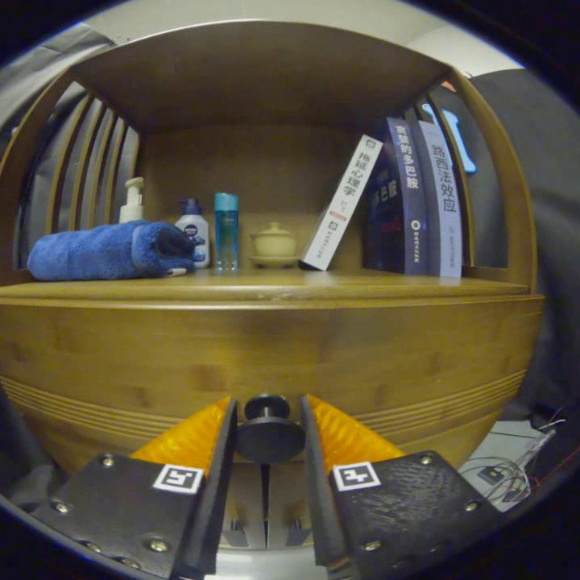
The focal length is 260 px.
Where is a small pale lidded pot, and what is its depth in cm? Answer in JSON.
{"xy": [274, 243], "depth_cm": 39.4}
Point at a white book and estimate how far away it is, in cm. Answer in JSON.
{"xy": [345, 201], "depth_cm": 32.5}
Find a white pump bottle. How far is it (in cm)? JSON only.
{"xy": [132, 201], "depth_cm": 37.2}
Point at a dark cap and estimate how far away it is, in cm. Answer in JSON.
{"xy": [191, 206], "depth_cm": 41.0}
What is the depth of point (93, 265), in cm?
19.8
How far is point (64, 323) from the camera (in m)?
0.142
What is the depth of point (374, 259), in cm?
41.8
